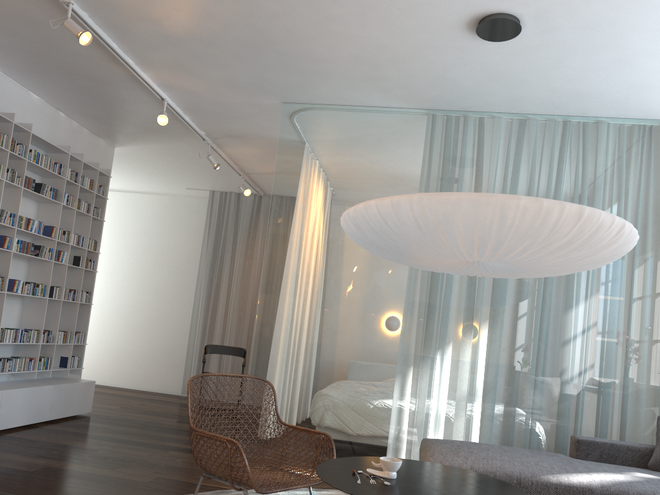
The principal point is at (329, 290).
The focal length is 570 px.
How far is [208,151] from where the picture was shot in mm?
5538

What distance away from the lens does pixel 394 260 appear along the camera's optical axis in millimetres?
3119

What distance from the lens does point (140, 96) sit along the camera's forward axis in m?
4.67

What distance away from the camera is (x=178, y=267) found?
313 inches

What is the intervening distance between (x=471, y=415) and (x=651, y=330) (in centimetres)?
135

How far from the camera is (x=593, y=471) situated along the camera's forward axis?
3.08 m

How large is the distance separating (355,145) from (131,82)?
5.92ft

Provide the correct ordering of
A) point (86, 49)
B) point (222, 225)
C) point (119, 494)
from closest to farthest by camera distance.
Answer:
point (119, 494), point (86, 49), point (222, 225)

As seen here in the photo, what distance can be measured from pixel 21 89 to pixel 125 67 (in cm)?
121

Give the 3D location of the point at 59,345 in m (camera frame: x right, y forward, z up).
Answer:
(-2.57, 5.42, -0.53)

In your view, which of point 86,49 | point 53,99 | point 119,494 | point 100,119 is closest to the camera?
point 119,494

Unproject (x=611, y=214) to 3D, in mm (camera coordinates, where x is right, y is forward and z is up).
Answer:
(1175, 2375, 314)

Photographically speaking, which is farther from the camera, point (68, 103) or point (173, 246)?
point (173, 246)

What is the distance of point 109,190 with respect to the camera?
8.24 metres

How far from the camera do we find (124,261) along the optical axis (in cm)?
809

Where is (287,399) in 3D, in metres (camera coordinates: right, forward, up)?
(-0.31, 4.22, -0.81)

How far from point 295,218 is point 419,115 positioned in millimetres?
1218

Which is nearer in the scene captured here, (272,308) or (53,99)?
(272,308)

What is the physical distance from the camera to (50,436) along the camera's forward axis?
4458 mm

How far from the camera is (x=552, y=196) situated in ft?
13.4

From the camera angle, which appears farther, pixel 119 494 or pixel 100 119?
pixel 100 119

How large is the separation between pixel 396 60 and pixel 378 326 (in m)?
1.81

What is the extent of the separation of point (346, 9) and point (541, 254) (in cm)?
172
